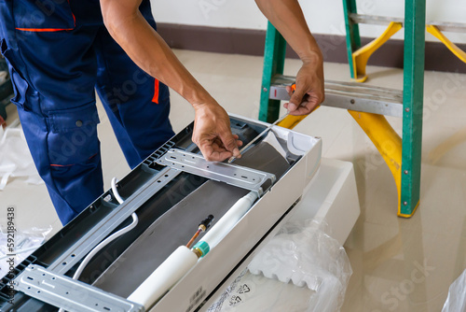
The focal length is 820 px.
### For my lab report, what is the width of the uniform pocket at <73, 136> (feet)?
0.5 feet

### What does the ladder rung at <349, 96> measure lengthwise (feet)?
1.2 feet

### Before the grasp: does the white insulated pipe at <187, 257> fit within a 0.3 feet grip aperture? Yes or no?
yes

